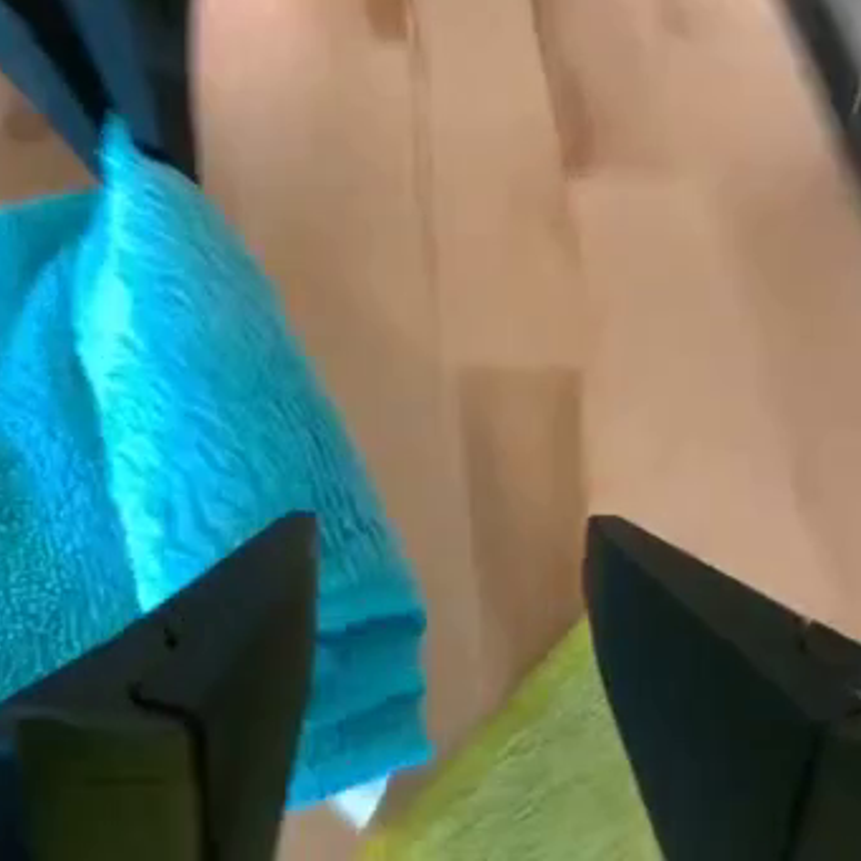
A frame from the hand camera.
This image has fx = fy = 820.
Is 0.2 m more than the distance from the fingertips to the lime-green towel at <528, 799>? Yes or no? Yes
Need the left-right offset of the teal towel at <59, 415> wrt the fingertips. For the teal towel at <59, 415>: 0.084 m left.
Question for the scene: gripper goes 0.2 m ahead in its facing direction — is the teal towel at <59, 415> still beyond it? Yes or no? No
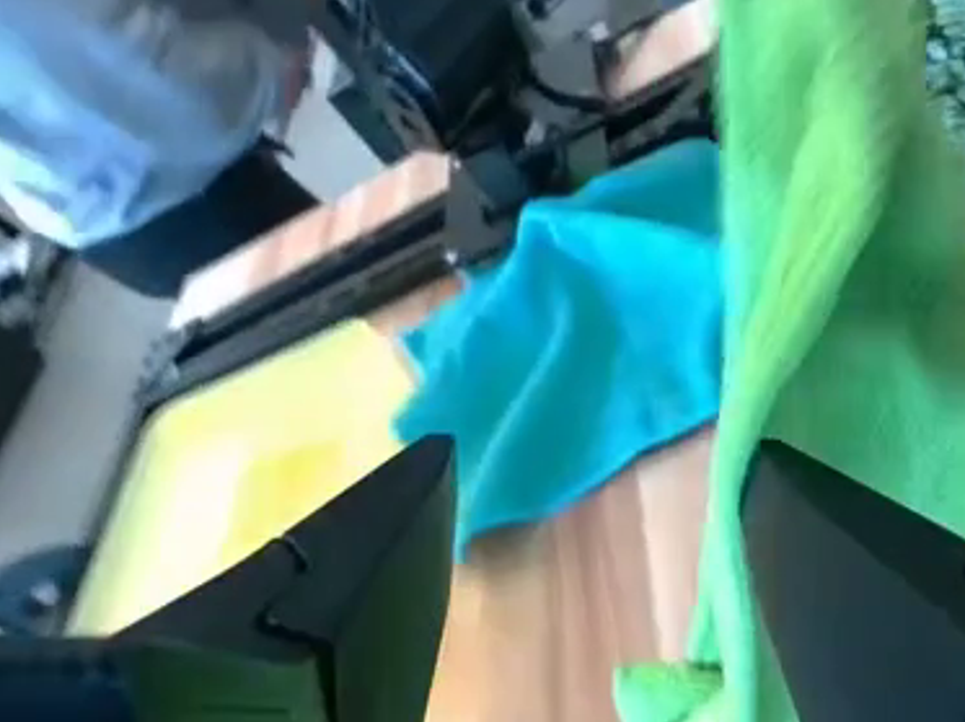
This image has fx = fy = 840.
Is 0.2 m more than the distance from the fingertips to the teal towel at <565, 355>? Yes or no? No
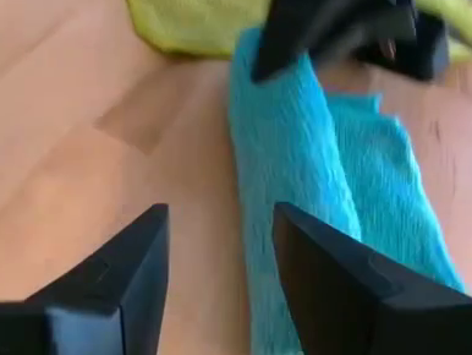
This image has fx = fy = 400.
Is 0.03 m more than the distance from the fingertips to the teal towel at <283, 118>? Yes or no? No
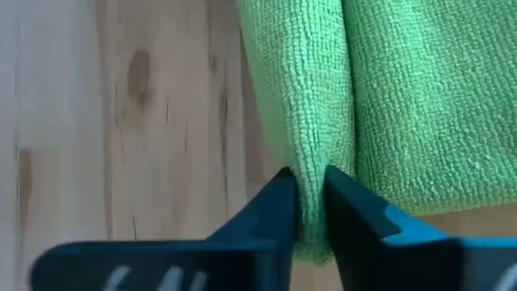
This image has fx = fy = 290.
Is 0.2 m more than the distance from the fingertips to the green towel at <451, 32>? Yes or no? Yes
